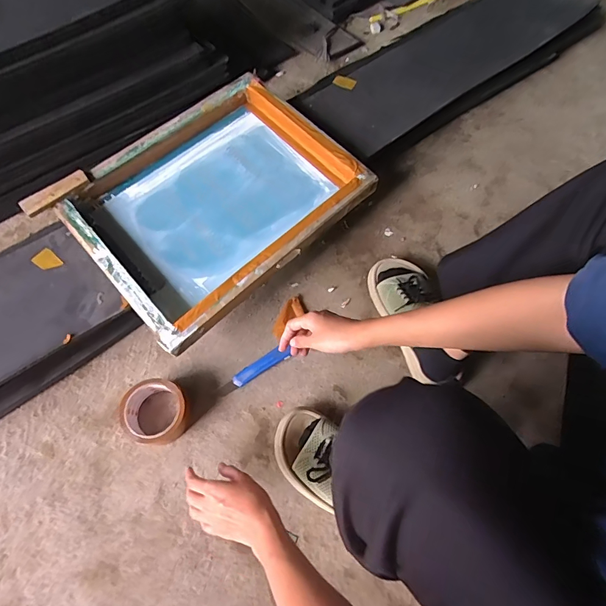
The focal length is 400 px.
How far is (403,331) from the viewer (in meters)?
0.426

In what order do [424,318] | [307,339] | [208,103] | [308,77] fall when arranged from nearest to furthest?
[424,318] < [307,339] < [208,103] < [308,77]

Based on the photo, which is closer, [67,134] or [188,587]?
[188,587]

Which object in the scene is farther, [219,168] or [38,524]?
[219,168]

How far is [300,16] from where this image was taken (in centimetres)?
98.6

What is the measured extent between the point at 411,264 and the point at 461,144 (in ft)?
1.121

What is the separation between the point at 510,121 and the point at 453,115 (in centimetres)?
13.5

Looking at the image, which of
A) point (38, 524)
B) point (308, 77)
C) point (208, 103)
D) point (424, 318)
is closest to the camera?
point (424, 318)

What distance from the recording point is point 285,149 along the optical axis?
2.489ft

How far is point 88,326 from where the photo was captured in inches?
23.87

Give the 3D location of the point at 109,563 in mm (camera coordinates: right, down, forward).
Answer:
(-269, 362, 554)

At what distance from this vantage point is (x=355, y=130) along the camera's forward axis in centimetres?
83.8

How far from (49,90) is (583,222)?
0.820 meters

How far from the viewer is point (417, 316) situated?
1.359 ft

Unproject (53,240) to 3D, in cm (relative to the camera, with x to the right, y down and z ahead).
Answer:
(-42.0, -10.5, 67.2)

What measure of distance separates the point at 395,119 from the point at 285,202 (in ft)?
1.226

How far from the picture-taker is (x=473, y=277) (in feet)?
1.583

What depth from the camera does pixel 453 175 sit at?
830 millimetres

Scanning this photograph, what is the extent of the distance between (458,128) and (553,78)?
0.295 meters

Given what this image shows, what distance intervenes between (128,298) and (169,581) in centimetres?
40.1

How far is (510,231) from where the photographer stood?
0.461 m

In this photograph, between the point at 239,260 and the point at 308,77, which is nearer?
the point at 239,260

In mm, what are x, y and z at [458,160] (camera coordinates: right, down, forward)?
(328, -302, 844)
